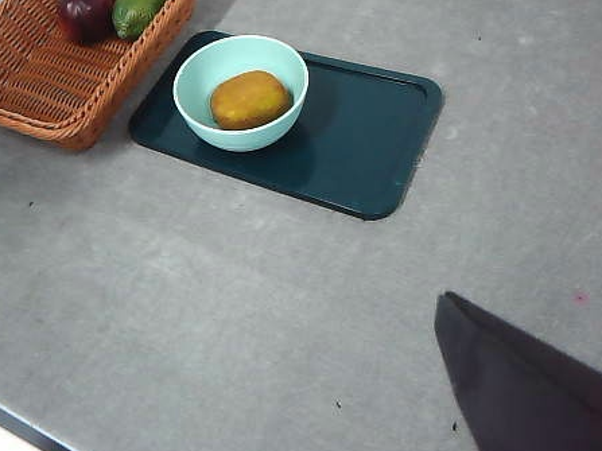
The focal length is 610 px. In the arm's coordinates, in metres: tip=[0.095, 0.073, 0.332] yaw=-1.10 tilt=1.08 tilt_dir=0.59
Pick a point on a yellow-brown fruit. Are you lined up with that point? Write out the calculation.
Yellow-brown fruit: at (252, 97)
Going straight down, the gripper lands: below the image
Offset right in the image ≈ -0.020 m
Offset up in the image ≈ 0.338 m
Image right, in the arm's axes = (cos(yaw), sin(yaw)) = (cos(-1.10), sin(-1.10)) = (0.454, -0.891)
Image up, in the arm's axes = (-sin(yaw), cos(yaw)) = (0.891, 0.454)
Move = offset right × image right + offset up × image up = -0.020 × (0.454, -0.891) + 0.338 × (0.891, 0.454) = (0.292, 0.171) m
Goal = tip + move = (0.095, 0.073) + (0.292, 0.171) = (0.387, 0.244) m
Length of the move = √(0.292² + 0.171²) = 0.338 m
Lined up (within 0.02 m)? 0.338 ≥ 0.02, so no
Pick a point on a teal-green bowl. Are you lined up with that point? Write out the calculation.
Teal-green bowl: at (199, 123)
Going straight down, the gripper lands: below the image
Offset right in the image ≈ -0.071 m
Offset up in the image ≈ 0.330 m
Image right, in the arm's axes = (cos(yaw), sin(yaw)) = (cos(-1.10), sin(-1.10)) = (0.454, -0.891)
Image up, in the arm's axes = (-sin(yaw), cos(yaw)) = (0.891, 0.454)
Move = offset right × image right + offset up × image up = -0.071 × (0.454, -0.891) + 0.330 × (0.891, 0.454) = (0.262, 0.213) m
Goal = tip + move = (0.095, 0.073) + (0.262, 0.213) = (0.357, 0.286) m
Length of the move = √(0.262² + 0.213²) = 0.338 m
Lined up (within 0.02 m)? 0.338 ≥ 0.02, so no
